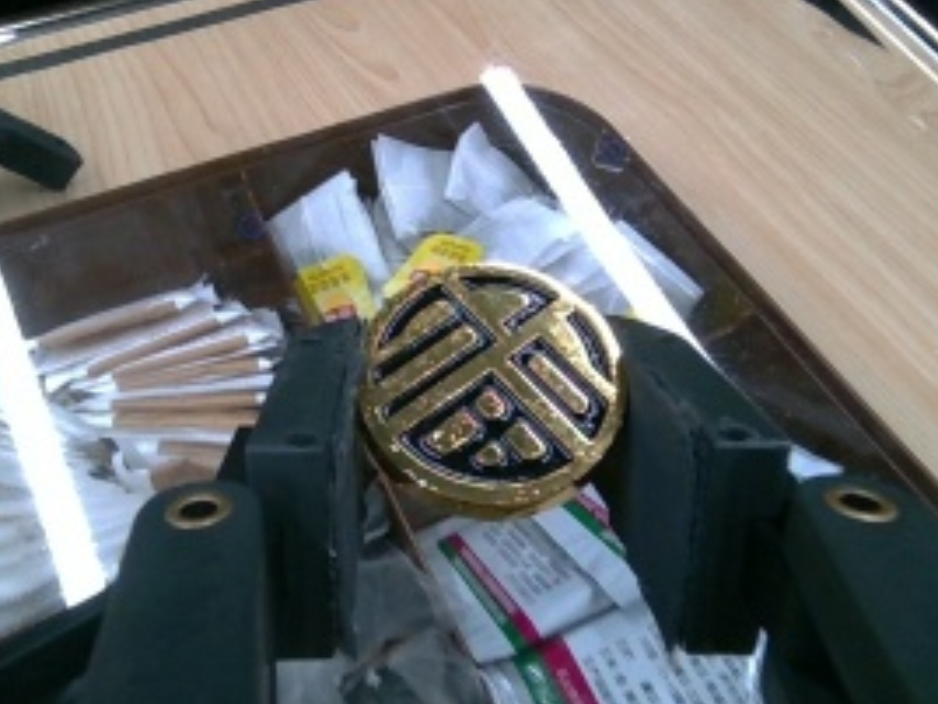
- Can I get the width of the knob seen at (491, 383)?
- about 3.1 centimeters
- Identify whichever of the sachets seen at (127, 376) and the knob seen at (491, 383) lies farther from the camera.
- the sachets
